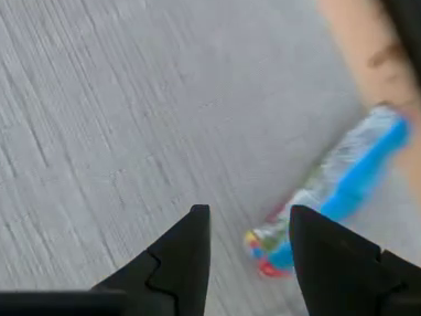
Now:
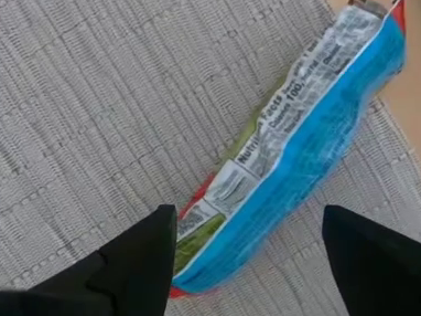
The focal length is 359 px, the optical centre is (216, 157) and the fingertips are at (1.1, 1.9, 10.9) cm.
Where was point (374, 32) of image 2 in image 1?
[393, 122]
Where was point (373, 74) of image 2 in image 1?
[391, 146]
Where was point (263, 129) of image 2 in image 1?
[324, 171]
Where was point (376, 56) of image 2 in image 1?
[394, 136]
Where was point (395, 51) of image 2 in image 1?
[408, 135]
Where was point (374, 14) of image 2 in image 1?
[393, 112]
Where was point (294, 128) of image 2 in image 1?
[344, 172]
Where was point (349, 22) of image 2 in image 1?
[379, 115]
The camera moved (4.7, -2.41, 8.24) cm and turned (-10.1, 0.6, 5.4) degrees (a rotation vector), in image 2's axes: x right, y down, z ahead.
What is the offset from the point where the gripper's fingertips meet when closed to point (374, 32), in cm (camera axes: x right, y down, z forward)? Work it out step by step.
In image 1: (393, 122)
Lens distortion: small, but the point shifts too little to triangulate reliably
Depth by eye ≈ 11.2 cm
Right of the camera = (x − centre x) × depth / focal length = (374 − 216) × 11.2 / 359 = 4.9 cm
Down from the camera = (y − centre y) × depth / focal length = (32 − 157) × 11.2 / 359 = -3.9 cm
From the fingertips = (right, down, depth) − fingertips = (4.9, -3.9, 11.2) − (1.1, 1.9, 10.9) = (3.8, -5.8, 0.3) cm
Between the fingers? no
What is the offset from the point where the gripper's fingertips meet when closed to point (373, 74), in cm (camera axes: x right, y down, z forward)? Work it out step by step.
In image 1: (391, 146)
Lens distortion: small, but the point shifts too little to triangulate reliably
Depth by eye ≈ 11.7 cm
Right of the camera = (x − centre x) × depth / focal length = (373 − 216) × 11.7 / 359 = 5.1 cm
Down from the camera = (y − centre y) × depth / focal length = (74 − 157) × 11.7 / 359 = -2.7 cm
From the fingertips = (right, down, depth) − fingertips = (5.1, -2.7, 11.7) − (1.1, 1.9, 10.9) = (4.0, -4.6, 0.8) cm
Between the fingers? no
